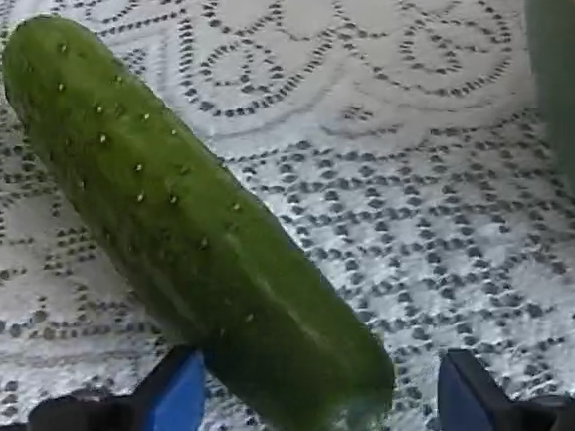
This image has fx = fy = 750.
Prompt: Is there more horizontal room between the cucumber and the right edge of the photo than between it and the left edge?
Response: Yes.

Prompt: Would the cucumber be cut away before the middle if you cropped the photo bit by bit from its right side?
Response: No.

